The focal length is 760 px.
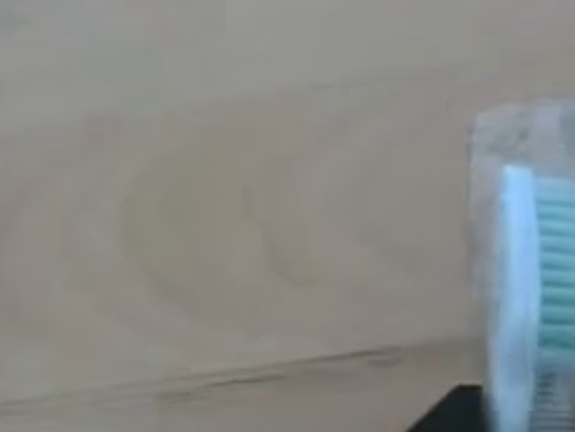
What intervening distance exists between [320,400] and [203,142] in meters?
0.043

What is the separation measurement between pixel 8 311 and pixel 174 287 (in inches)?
0.94

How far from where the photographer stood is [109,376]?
110 mm

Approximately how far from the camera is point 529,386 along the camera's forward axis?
0.092m

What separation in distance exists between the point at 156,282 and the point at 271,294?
0.017 metres

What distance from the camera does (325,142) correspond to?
0.373 ft

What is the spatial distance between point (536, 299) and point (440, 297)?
1.3 cm

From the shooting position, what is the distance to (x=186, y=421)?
105mm

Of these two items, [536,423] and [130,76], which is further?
[130,76]

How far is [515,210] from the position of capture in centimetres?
9.9

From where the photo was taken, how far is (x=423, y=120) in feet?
0.363

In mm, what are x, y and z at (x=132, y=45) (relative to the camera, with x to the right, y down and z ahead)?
(-23, -26, 128)

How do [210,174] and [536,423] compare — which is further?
[210,174]

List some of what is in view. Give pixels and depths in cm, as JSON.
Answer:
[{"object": "wrapped green-bristled toothbrush", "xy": [548, 318], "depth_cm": 9.4}]

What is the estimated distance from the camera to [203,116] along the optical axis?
12.1 cm

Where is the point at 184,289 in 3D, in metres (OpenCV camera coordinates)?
(-0.014, 0.010, 0.111)

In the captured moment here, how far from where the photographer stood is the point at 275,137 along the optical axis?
11.6 cm

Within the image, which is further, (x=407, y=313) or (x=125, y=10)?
(x=125, y=10)
